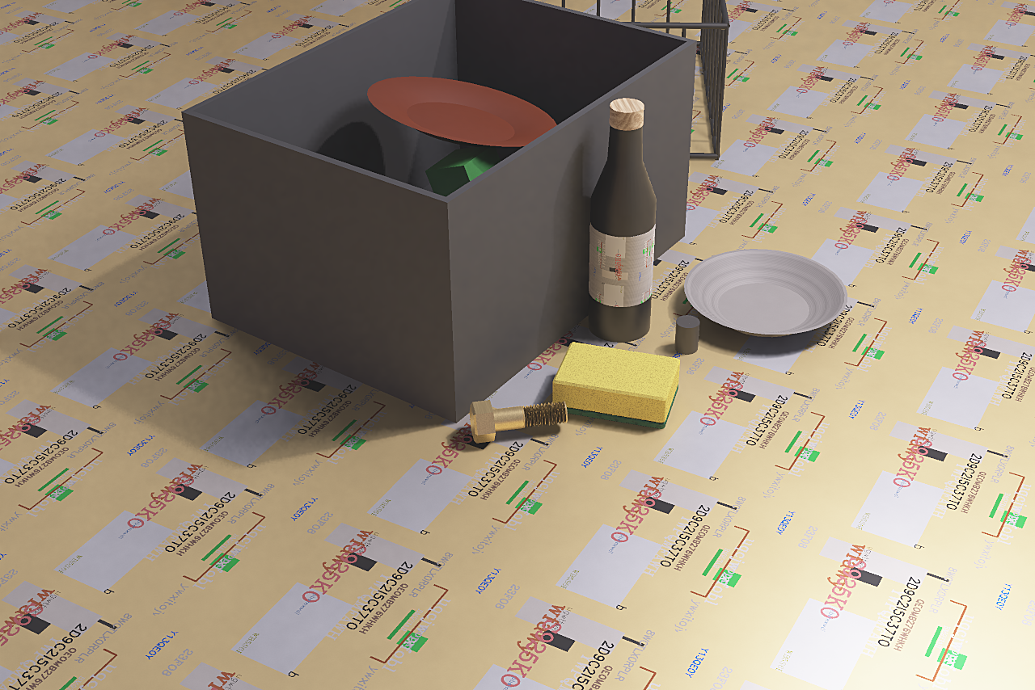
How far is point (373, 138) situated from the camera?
5.090ft

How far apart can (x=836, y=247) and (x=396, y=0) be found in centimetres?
87.9

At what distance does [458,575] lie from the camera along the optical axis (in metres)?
1.137

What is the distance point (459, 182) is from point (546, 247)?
11.5 centimetres

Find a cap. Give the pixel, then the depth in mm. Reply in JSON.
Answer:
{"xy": [686, 334], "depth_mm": 1371}

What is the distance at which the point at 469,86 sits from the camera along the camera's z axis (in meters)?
1.529

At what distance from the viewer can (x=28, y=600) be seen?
1119 millimetres

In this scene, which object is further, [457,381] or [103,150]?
[103,150]

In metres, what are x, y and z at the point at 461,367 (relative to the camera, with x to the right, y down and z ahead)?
(-0.048, 0.019, 1.274)

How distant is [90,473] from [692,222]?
69.3 cm

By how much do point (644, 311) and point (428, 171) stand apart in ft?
0.798

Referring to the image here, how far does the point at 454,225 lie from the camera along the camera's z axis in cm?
119.5

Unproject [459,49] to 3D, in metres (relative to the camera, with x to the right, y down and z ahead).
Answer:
(-0.063, -0.324, 1.621)

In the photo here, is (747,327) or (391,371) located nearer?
(391,371)

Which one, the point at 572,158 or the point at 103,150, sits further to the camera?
the point at 103,150

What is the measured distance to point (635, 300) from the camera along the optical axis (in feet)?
4.520

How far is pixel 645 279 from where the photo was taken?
1373 millimetres

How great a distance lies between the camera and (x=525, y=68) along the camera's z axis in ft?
5.180

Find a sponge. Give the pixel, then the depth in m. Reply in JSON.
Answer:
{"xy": [617, 384], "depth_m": 1.287}
